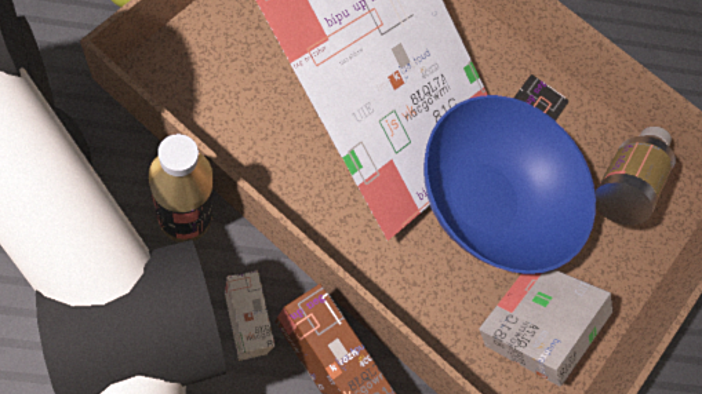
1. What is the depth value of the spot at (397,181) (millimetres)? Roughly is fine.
647mm
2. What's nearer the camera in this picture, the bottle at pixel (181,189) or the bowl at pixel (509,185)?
the bottle
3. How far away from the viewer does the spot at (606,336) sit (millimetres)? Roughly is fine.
691mm
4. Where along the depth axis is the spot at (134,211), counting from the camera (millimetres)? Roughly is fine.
629mm
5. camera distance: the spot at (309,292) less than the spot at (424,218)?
yes
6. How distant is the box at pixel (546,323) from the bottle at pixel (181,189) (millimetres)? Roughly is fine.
360mm
